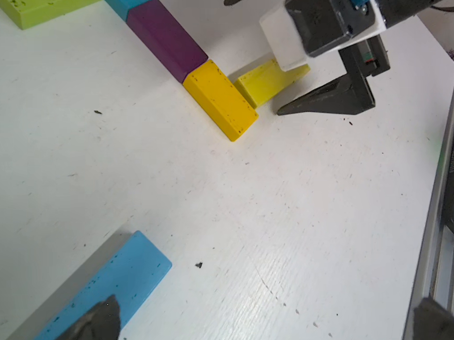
Q: Does the ray from the fingers go within 40 millimeters of the light blue block at (120,283)?
A: No
Q: how far forward must the claw go to be level with the light blue block at (120,283)
[millimeters] Digits only.
A: 49
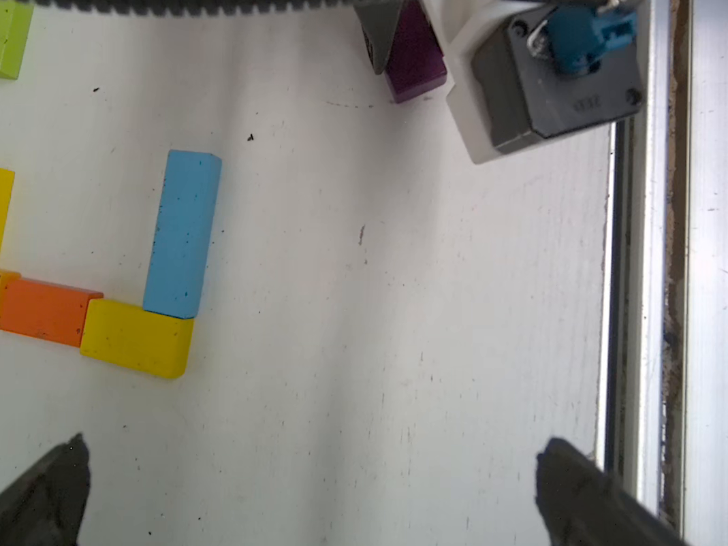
Q: how far forward must the claw go to be level with the yellow wooden foot block at (137,338)
[millimeters] Digits only.
A: 133
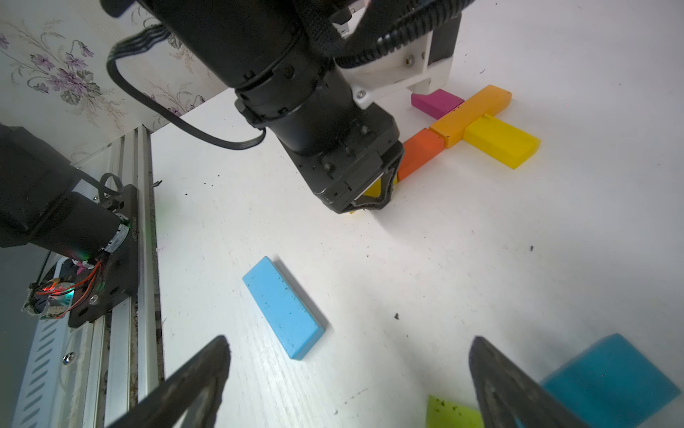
Q: how far forward must the claw go to be level with the teal block at (607,377)
[millimeters] Digits only.
A: 17
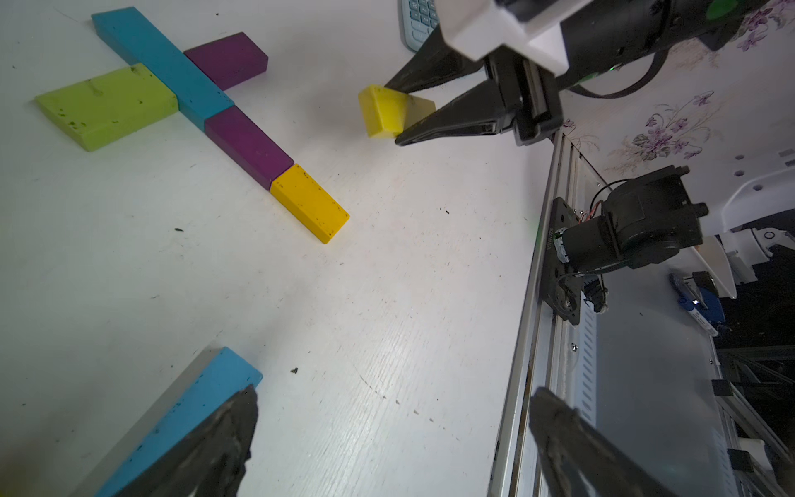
Q: how far forward must the claw go to be level with the light blue block at (181,425)
[millimeters] Digits only.
A: 25
